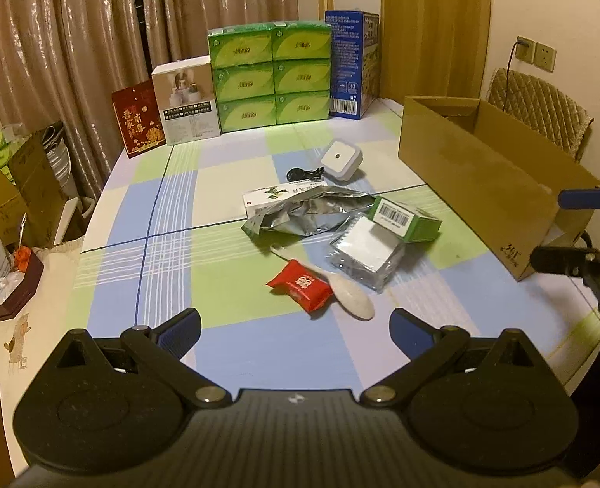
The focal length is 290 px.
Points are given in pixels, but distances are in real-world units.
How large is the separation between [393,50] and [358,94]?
270 millimetres

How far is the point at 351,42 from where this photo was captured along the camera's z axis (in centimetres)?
53.0

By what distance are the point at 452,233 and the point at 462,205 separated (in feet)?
0.16

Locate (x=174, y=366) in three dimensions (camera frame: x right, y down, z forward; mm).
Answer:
(-35, 34, 70)

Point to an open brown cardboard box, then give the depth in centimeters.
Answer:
[476,176], 33.6 centimeters

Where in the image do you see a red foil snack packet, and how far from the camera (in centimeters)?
(300,286), 29.2 centimeters

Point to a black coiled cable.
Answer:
(302, 174)

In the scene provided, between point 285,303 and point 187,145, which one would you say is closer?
point 285,303

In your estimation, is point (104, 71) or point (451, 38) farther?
point (104, 71)

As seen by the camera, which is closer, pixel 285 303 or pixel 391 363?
pixel 391 363

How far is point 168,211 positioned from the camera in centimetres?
42.8

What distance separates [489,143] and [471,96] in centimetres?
59.2

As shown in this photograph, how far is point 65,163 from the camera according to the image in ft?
3.44

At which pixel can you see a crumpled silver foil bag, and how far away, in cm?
[306, 217], 36.9 cm

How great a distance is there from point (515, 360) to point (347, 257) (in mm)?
250

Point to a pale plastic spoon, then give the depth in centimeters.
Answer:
(350, 295), 29.3 centimeters

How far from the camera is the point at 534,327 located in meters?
0.25

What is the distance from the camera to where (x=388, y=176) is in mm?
481

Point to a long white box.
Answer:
(271, 196)

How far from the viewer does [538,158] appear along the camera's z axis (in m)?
0.38

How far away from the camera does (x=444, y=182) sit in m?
0.41

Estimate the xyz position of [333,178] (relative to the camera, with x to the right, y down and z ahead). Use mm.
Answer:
(56, -109, 474)

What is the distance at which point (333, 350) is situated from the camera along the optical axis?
264 millimetres
